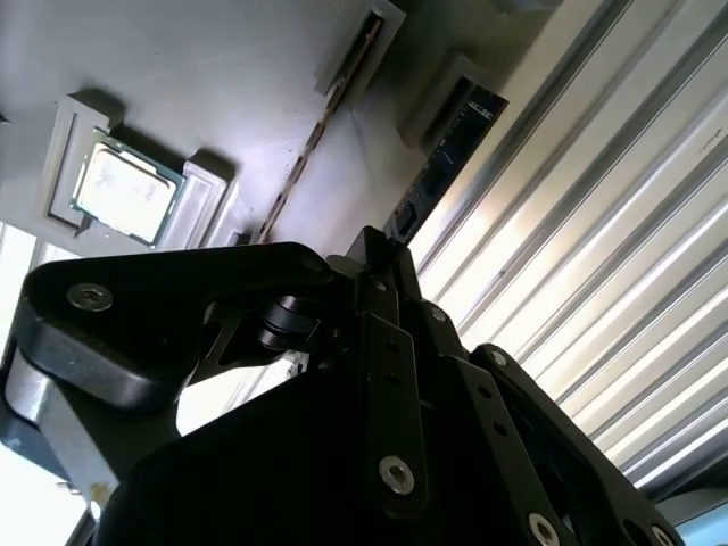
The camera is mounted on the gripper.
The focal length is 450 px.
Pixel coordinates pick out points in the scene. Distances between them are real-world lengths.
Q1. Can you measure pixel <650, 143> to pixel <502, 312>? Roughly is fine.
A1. ~10 centimeters

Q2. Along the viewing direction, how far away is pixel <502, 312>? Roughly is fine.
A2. ~23 centimeters

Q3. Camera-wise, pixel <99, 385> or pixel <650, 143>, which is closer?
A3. pixel <99, 385>

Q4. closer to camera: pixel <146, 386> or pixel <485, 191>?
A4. pixel <146, 386>

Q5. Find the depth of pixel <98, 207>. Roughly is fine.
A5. ~18 centimeters

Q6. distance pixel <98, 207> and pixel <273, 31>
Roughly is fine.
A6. ~10 centimeters

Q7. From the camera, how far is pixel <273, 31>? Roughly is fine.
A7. ~16 centimeters

